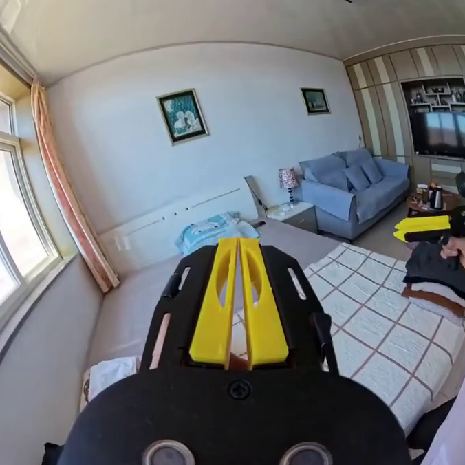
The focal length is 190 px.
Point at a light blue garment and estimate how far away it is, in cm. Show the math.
Position in the image: (228, 225)
Edges: (175, 241), (248, 223)
Apparent size = sqrt((248 - 175)^2 + (241 - 223)^2) = 75 px
True size: about 74.9 cm
Depth = focal length * true size / apparent size = 190 * 74.9 / 75 = 189.7 cm
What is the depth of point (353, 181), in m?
2.215
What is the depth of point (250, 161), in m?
2.084
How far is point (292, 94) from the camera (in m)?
2.063
